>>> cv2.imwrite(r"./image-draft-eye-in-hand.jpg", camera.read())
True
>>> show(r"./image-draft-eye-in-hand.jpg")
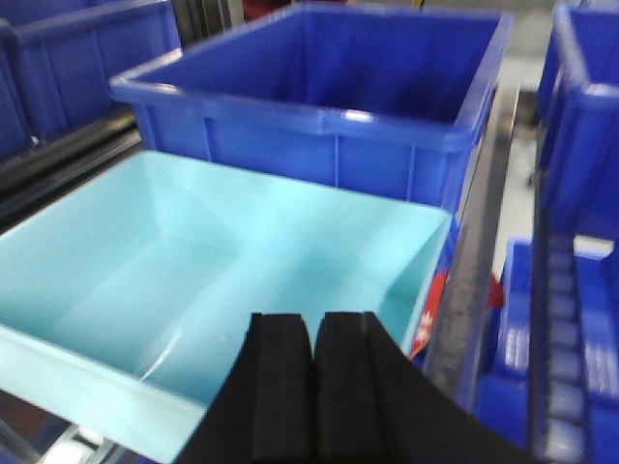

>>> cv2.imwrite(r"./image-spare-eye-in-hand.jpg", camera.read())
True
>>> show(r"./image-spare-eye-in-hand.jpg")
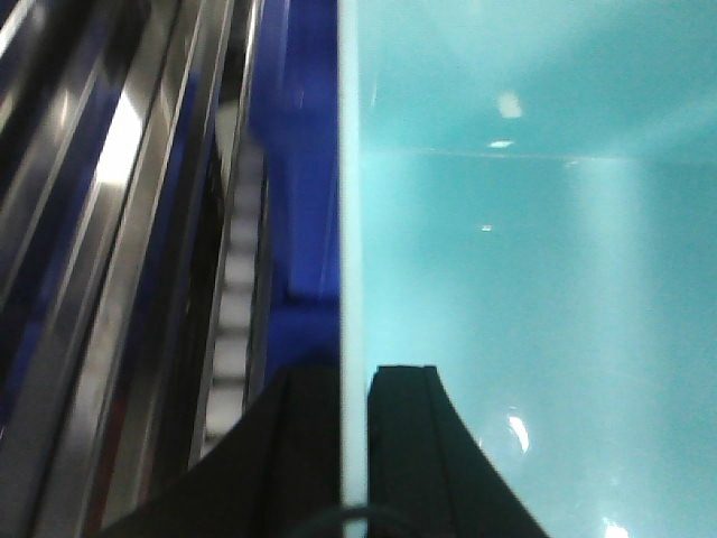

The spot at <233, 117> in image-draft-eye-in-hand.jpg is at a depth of 45.4 cm.
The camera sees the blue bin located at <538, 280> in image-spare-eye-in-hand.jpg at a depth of 21.5 cm.
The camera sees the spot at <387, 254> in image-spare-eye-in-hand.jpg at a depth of 23.5 cm.
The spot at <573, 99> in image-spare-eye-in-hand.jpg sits 23.0 cm from the camera.
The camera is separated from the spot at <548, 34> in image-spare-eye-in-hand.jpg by 20.3 cm.
